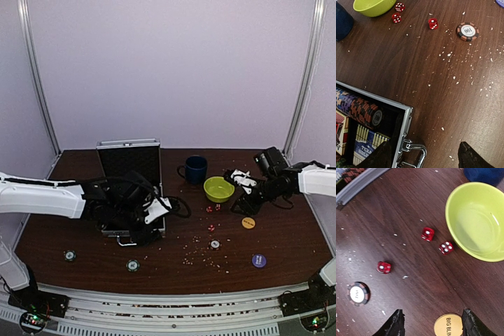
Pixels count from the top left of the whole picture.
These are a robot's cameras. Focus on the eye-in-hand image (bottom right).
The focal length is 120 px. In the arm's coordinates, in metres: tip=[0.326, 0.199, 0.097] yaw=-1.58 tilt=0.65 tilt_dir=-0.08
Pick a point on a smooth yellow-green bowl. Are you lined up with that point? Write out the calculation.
Smooth yellow-green bowl: at (483, 222)
Spot straight below the gripper: (430, 298)
Gap right in the picture ≈ 0.087 m
Gap up in the picture ≈ 0.114 m
Picture right, in the arm's axes = (cos(yaw), sin(yaw)) = (cos(-1.58), sin(-1.58)) = (-0.009, -1.000)
Picture up, in the arm's axes = (-sin(yaw), cos(yaw)) = (1.000, -0.009)
Move = gap right · picture right + gap up · picture up = 0.087 · (-0.009, -1.000) + 0.114 · (1.000, -0.009) = (0.113, -0.088) m
New position = tip + move = (0.326, 0.199) + (0.113, -0.088) = (0.439, 0.111) m
Length of the move = √(0.113² + (-0.088)²) = 0.143 m
Lined up (within 0.02 m)? 0.143 ≥ 0.02, so no
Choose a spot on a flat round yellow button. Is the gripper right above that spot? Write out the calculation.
Flat round yellow button: at (447, 326)
Spot straight below the gripper: (430, 298)
Gap right in the picture ≈ 0.024 m
Gap up in the picture ≈ -0.047 m
Picture right, in the arm's axes = (cos(yaw), sin(yaw)) = (cos(-1.58), sin(-1.58)) = (-0.009, -1.000)
Picture up, in the arm's axes = (-sin(yaw), cos(yaw)) = (1.000, -0.009)
Move = gap right · picture right + gap up · picture up = 0.024 · (-0.009, -1.000) + (-0.047) · (1.000, -0.009) = (-0.047, -0.024) m
New position = tip + move = (0.326, 0.199) + (-0.047, -0.024) = (0.279, 0.175) m
Length of the move = √((-0.047)² + (-0.024)²) = 0.053 m
Lined up (within 0.02 m)? 0.053 ≥ 0.02, so no
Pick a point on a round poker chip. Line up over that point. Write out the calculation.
Round poker chip: at (358, 293)
Spot straight below the gripper: (430, 298)
Gap right in the picture ≈ -0.114 m
Gap up in the picture ≈ 0.003 m
Picture right, in the arm's axes = (cos(yaw), sin(yaw)) = (cos(-1.58), sin(-1.58)) = (-0.009, -1.000)
Picture up, in the arm's axes = (-sin(yaw), cos(yaw)) = (1.000, -0.009)
Move = gap right · picture right + gap up · picture up = -0.114 · (-0.009, -1.000) + 0.003 · (1.000, -0.009) = (0.004, 0.114) m
New position = tip + move = (0.326, 0.199) + (0.004, 0.114) = (0.330, 0.313) m
Length of the move = √(0.004² + 0.114²) = 0.114 m
Lined up already (within 0.02 m)? 0.114 ≥ 0.02, so no
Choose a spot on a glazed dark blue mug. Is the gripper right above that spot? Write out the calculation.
Glazed dark blue mug: at (488, 171)
Spot straight below the gripper: (430, 298)
Gap right in the picture ≈ 0.095 m
Gap up in the picture ≈ 0.188 m
Picture right, in the arm's axes = (cos(yaw), sin(yaw)) = (cos(-1.58), sin(-1.58)) = (-0.009, -1.000)
Picture up, in the arm's axes = (-sin(yaw), cos(yaw)) = (1.000, -0.009)
Move = gap right · picture right + gap up · picture up = 0.095 · (-0.009, -1.000) + 0.188 · (1.000, -0.009) = (0.187, -0.097) m
New position = tip + move = (0.326, 0.199) + (0.187, -0.097) = (0.513, 0.102) m
Length of the move = √(0.187² + (-0.097)²) = 0.211 m
Lined up (within 0.02 m)? 0.211 ≥ 0.02, so no
